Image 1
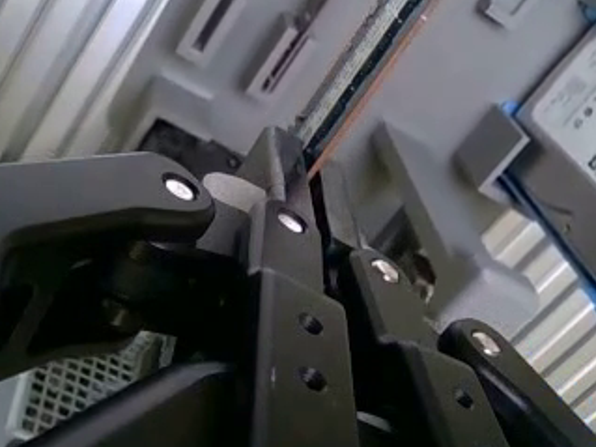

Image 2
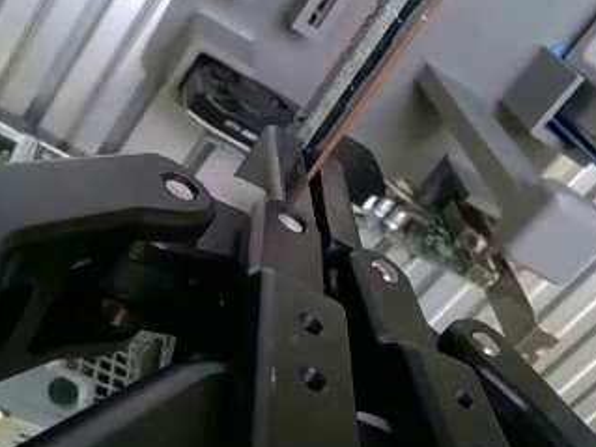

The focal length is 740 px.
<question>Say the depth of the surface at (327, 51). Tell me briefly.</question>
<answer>Roughly 0.342 m from the viewpoint.</answer>
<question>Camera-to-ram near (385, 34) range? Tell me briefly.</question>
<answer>Maybe 0.136 m.</answer>
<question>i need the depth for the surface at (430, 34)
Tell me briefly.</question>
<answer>The depth is 0.344 m.</answer>
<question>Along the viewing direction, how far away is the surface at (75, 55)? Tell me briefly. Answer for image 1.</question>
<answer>The camera is 0.333 m from the surface at (75, 55).</answer>
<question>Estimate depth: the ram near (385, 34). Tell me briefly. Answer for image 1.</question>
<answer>Around 0.137 m.</answer>
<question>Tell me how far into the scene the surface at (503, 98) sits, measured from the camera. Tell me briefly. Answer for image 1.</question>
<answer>I'd say 0.367 m.</answer>
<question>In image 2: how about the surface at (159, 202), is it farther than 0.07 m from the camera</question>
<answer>Yes</answer>
